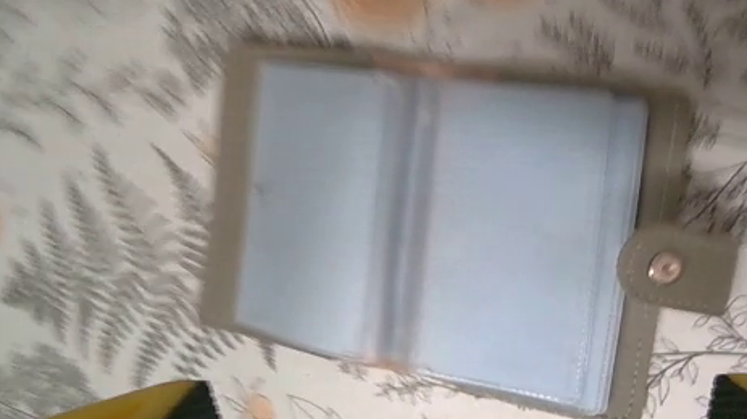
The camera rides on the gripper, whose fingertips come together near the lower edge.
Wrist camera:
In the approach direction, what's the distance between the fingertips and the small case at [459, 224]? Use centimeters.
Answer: 11.0 cm
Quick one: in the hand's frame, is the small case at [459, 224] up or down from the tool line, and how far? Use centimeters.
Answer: 3.3 cm down
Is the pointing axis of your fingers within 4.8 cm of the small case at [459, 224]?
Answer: yes
